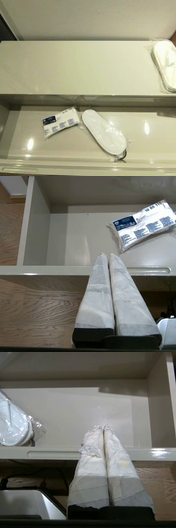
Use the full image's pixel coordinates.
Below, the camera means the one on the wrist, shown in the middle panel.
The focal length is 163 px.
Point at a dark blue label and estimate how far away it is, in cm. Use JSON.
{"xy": [125, 223], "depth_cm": 52.3}
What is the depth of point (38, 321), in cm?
86.0
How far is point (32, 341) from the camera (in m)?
0.84
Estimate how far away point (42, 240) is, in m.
0.50
